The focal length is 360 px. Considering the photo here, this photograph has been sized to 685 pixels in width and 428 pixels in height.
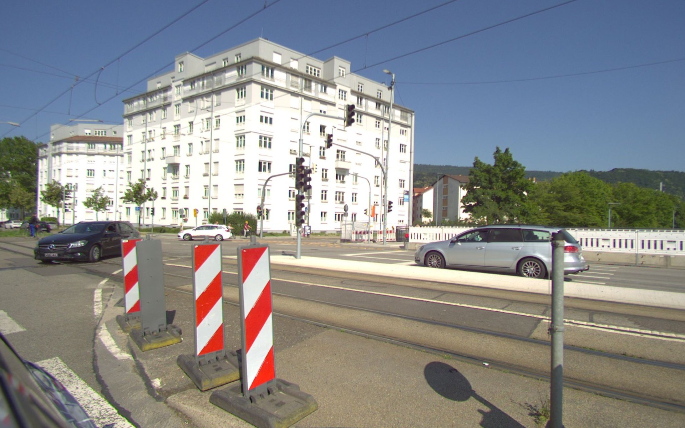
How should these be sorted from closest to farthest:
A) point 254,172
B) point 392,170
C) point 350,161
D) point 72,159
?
point 254,172 < point 350,161 < point 392,170 < point 72,159

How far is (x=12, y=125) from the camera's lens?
39.5m

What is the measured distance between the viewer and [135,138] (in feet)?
183

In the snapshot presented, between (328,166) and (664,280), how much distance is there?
40.2m

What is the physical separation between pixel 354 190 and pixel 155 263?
39925 millimetres

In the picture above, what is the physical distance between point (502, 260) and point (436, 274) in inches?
73.9

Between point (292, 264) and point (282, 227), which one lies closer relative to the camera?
point (292, 264)

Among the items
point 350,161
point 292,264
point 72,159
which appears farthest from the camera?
point 72,159

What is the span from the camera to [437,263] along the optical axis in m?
10.9

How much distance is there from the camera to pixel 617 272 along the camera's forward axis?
12.1 meters

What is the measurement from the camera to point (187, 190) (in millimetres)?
47584

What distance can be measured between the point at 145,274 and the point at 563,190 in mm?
56107

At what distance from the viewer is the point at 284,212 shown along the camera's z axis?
4358 centimetres

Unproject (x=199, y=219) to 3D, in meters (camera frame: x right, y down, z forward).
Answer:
(-17.58, 0.85, 45.63)

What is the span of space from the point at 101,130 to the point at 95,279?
8192 cm

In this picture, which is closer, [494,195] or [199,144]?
[494,195]

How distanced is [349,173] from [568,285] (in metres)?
43.3

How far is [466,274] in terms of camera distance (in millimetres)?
9518

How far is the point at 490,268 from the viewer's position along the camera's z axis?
394 inches

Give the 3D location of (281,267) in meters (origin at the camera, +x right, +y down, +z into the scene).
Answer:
(-1.74, 1.65, 11.05)

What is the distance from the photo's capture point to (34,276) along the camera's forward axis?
371 inches

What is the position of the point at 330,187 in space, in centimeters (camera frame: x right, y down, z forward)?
(-91, -329, 4826)

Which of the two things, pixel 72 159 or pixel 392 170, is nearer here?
pixel 392 170
